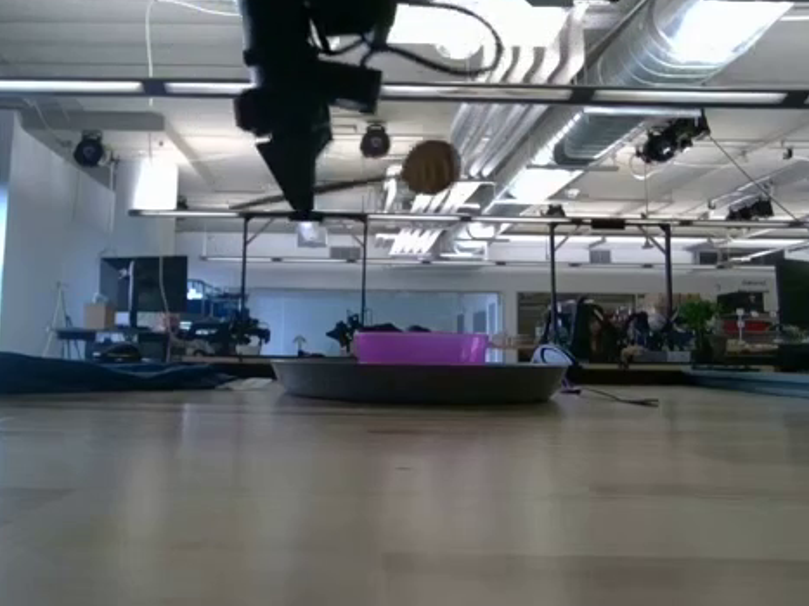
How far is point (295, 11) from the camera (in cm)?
47.0
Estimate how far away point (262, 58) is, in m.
0.473
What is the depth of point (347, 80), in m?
0.474
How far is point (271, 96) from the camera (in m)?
0.413
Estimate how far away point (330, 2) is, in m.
0.477
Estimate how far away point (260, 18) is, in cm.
46.7
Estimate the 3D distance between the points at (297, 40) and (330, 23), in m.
0.047
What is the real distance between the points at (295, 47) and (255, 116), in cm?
9.8
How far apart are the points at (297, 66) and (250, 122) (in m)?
0.092
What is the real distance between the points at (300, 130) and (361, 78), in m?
0.067
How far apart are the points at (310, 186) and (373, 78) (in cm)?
10.4
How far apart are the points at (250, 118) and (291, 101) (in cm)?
3.3
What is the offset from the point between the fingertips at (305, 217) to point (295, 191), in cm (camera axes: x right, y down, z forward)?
-0.8, -2.1, -1.5
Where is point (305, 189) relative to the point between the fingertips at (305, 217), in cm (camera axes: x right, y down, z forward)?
0.1, -2.2, -1.5
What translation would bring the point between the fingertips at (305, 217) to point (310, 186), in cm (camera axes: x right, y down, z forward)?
0.6, -2.5, -1.6
